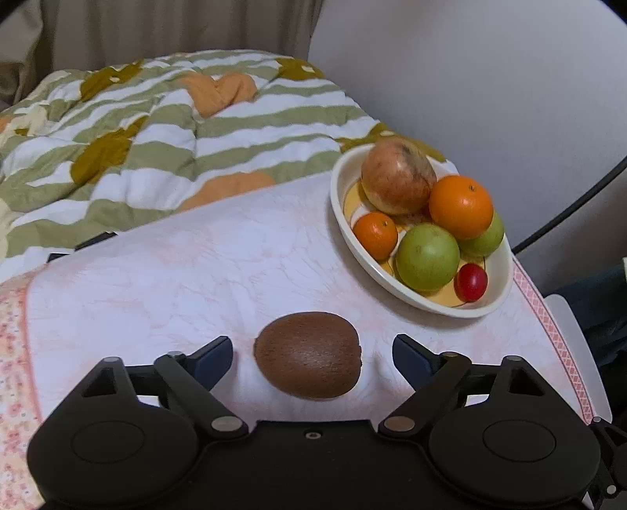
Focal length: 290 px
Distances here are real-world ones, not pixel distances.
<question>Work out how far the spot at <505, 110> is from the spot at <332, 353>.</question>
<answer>76.1 centimetres.</answer>
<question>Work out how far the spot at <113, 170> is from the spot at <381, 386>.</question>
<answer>51.5 centimetres.</answer>
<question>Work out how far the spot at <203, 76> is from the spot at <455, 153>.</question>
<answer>74.0 centimetres.</answer>
